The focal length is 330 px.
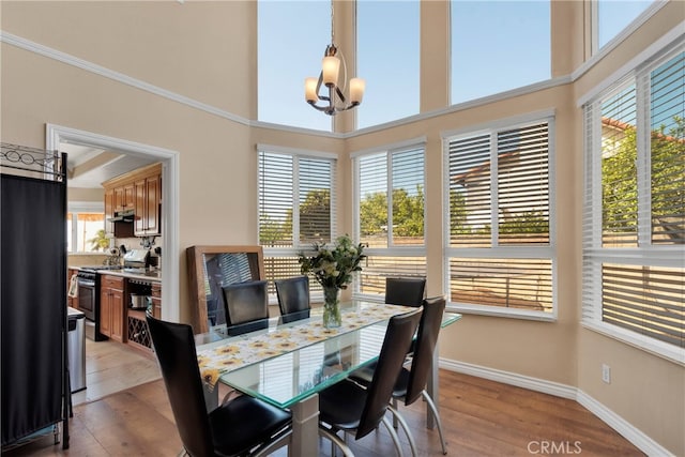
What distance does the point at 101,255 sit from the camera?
21.7 feet

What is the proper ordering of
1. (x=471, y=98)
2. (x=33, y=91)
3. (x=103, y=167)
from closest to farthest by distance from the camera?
(x=33, y=91) < (x=471, y=98) < (x=103, y=167)

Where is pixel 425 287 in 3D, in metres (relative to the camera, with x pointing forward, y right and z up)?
(3.46, 0.86, -0.61)

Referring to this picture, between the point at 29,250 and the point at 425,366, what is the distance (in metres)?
2.55

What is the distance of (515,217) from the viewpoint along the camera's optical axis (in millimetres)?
3301

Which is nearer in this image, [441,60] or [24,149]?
[24,149]

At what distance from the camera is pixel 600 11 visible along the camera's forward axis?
2.76m

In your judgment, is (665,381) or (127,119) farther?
(127,119)

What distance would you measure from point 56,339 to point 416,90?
4.11 metres

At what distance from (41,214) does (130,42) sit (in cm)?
185

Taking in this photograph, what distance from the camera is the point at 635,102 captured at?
2.35 meters

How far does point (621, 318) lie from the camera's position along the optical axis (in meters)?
2.51

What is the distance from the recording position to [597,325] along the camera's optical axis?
8.77 ft

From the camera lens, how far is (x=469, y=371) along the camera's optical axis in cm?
347

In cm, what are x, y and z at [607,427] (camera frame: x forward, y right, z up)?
(248, 197, -148)

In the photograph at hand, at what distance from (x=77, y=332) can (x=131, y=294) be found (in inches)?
52.6

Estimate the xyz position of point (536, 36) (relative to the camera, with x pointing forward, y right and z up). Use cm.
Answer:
(329, 191, 189)

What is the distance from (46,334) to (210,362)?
134 centimetres

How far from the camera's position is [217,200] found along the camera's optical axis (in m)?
3.72

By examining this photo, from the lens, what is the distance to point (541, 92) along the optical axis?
10.3 ft

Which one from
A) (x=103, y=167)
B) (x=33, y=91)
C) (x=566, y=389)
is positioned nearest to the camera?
(x=33, y=91)

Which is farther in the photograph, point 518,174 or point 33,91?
point 518,174

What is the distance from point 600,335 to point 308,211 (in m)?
3.26
